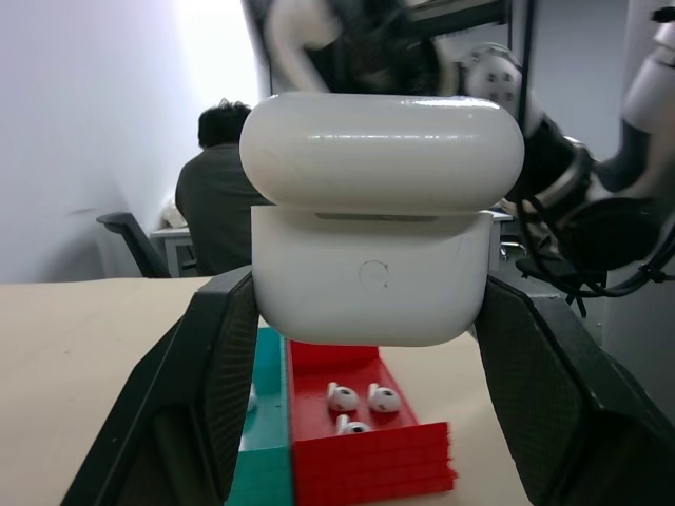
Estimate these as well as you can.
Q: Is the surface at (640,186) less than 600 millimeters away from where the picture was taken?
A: yes
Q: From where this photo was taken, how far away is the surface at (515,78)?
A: 263 millimeters
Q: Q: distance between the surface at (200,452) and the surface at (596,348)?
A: 63 millimeters
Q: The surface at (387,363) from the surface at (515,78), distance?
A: 238 millimeters
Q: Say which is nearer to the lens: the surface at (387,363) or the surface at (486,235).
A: the surface at (486,235)
